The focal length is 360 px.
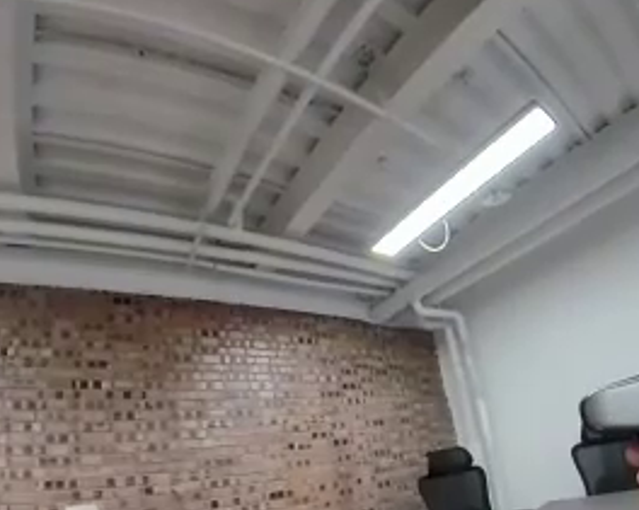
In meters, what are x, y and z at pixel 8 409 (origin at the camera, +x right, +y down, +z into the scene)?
(-1.559, 0.658, 1.342)

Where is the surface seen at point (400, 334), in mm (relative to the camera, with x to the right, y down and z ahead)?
(736, 692, 3209)

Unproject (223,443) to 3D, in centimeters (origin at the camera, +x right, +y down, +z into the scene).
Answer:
(-55.3, 106.2, 184.8)

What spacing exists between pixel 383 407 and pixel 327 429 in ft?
1.908

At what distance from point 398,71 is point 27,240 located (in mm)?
2021

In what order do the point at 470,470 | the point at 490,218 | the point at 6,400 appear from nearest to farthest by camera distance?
the point at 6,400, the point at 470,470, the point at 490,218

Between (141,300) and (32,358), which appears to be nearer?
(32,358)

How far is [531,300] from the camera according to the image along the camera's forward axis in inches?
109.06

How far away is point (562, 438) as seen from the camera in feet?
7.397

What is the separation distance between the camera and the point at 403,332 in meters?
3.241

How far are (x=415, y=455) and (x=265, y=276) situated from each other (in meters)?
1.833

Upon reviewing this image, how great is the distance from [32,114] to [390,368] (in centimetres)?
294.1

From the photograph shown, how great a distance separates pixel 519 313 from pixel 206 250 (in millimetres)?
2436

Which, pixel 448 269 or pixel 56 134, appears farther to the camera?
pixel 448 269

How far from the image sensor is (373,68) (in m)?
1.847

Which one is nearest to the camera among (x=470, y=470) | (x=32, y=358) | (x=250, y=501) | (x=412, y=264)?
(x=32, y=358)

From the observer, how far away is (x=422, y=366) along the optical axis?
316.4 cm

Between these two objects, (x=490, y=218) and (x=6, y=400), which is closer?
(x=6, y=400)

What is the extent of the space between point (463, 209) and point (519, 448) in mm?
1958

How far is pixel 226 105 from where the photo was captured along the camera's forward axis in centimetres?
187.3

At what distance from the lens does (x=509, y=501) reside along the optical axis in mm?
2377

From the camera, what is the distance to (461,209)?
110.98 inches

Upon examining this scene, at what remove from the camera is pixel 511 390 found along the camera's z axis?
2.689 m
